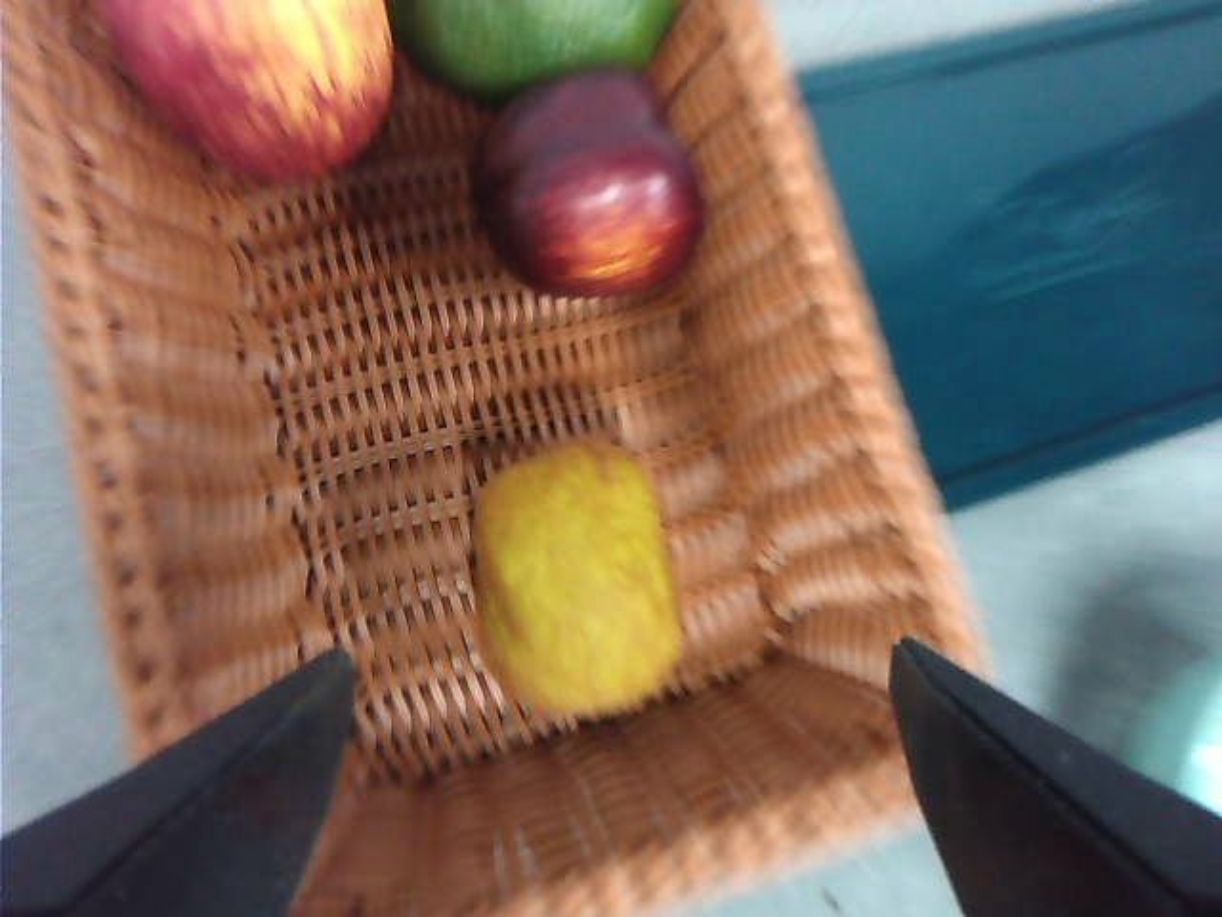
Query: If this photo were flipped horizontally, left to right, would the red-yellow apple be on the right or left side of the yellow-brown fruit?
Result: right
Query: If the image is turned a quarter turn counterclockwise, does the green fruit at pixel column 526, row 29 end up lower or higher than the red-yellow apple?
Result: higher
